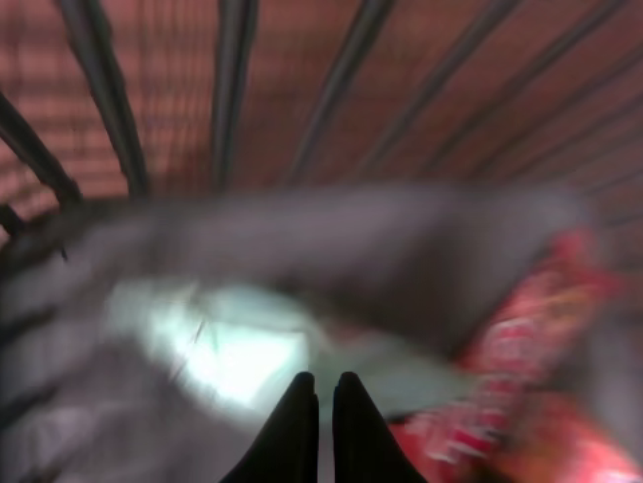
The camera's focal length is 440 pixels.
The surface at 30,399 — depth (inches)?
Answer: 7.7in
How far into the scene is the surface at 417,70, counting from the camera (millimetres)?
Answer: 159mm
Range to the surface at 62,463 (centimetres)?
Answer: 19.5cm
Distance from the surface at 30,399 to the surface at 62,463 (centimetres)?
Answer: 3.3cm
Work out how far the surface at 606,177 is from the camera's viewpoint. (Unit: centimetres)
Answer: 27.1cm
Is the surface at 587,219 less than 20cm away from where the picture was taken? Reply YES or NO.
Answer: NO
